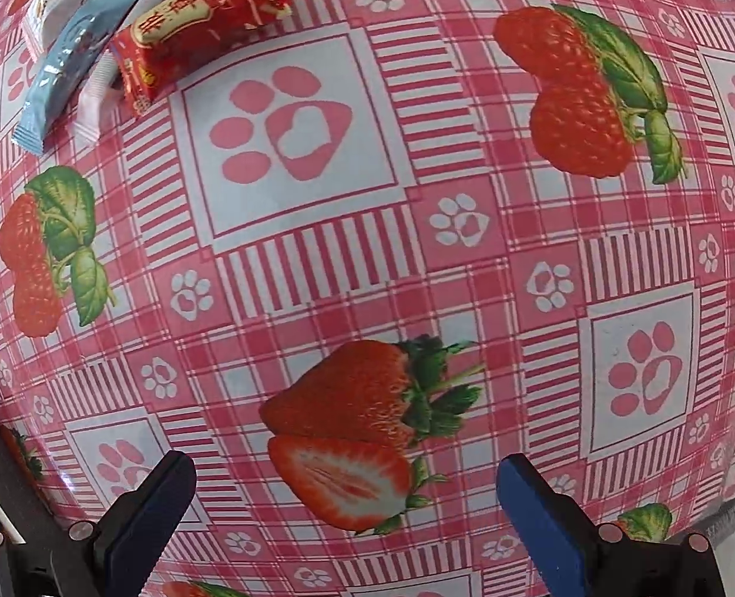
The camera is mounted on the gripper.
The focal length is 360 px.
> The spot at <98, 175> is how far from the camera in cm? No need to be exact.
13
> Is the spot at <415, 444> out past 33 cm from the camera? (yes/no)
No
> Estimate the distance from the camera to the spot at <91, 223>. Answer in cm. No need to be exact.
13
> How far away from the viewer does the spot at <86, 407> sit in cm? No need to be exact.
15
> How far is the spot at <386, 432> from where the picture was taken in cm? No need to be exact.
15
> What distance separates the spot at <307, 248> from the camera in cm? No need to be exact.
14
> What's the z-distance of the spot at <141, 206> from the camera in cm? No need to be exact.
13
> How much distance lies between the spot at <307, 248> and the spot at <386, 432>, point to point in cm? No need to be exact.
8
